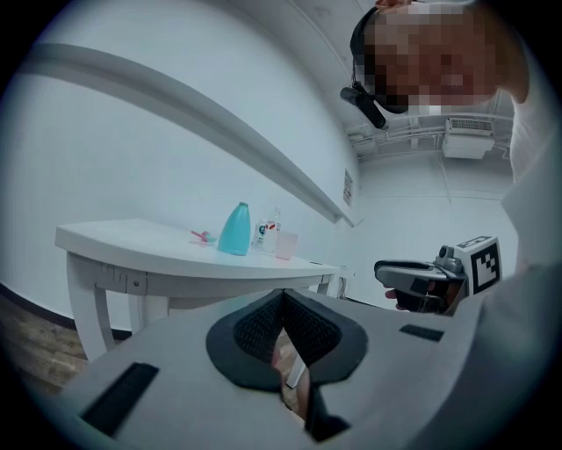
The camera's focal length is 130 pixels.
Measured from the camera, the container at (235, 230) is 32.9cm away.
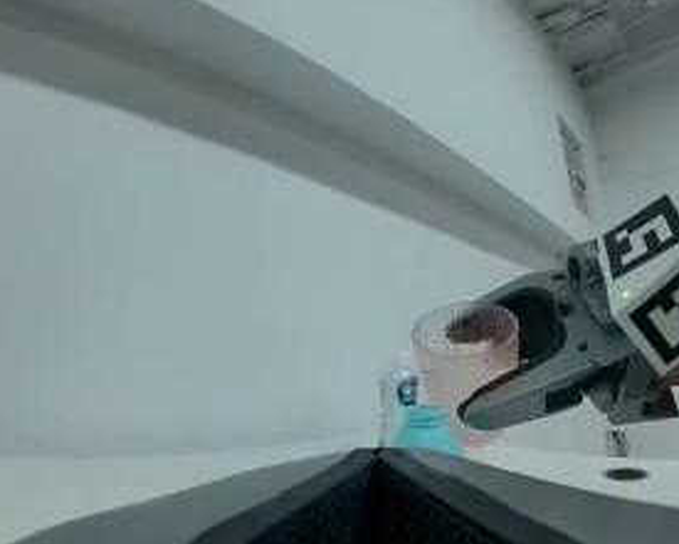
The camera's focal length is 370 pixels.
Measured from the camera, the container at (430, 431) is 20.2cm away.
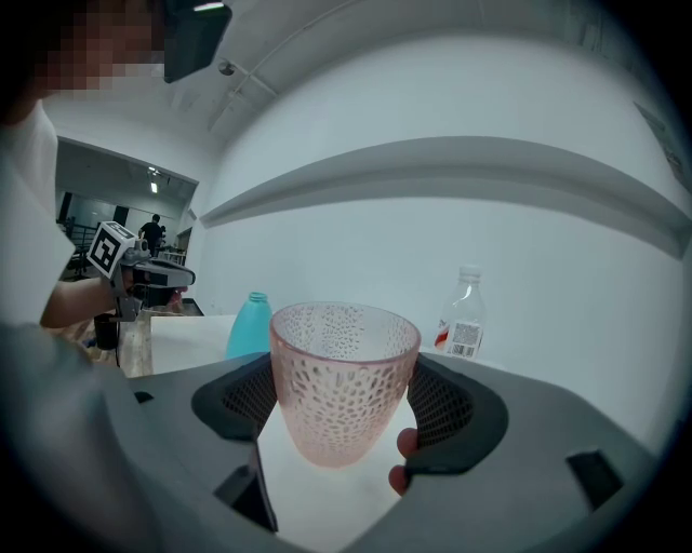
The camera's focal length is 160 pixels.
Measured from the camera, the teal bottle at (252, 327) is 19.0cm away.
